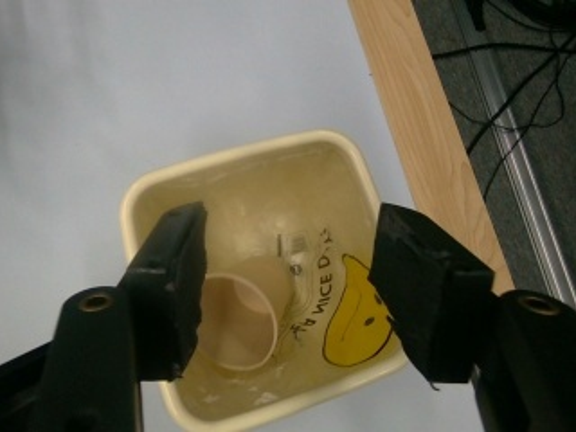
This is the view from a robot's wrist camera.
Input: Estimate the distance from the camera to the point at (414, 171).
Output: approximately 45.1 cm
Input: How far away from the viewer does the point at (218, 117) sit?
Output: approximately 40.0 cm
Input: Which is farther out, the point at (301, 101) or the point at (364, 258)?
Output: the point at (301, 101)
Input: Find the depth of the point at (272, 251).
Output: approximately 34.1 cm
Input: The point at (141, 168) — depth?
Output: approximately 37.2 cm
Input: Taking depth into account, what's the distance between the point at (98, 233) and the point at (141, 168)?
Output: approximately 7.4 cm
